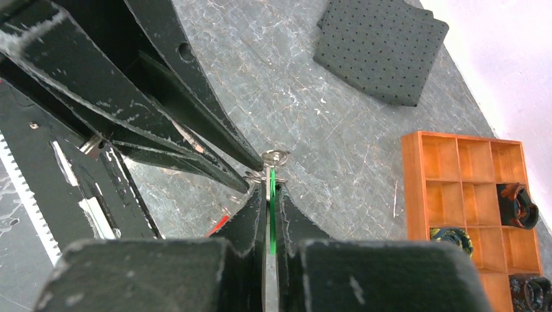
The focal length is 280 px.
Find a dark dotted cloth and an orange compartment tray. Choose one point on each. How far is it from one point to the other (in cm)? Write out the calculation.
Dark dotted cloth: at (382, 38), depth: about 55.3 cm
Orange compartment tray: at (457, 166), depth: about 53.0 cm
Difference in the image plane: about 28.5 cm
Depth difference = 55.3 - 53.0 = 2.3 cm
Straight-line distance = sqrt(difference in the image plane^2 + depth difference^2) = sqrt(28.5^2 + 2.3^2) = 28.6 cm
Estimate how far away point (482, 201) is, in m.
0.557
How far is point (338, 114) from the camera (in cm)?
53.0
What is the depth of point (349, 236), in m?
0.494
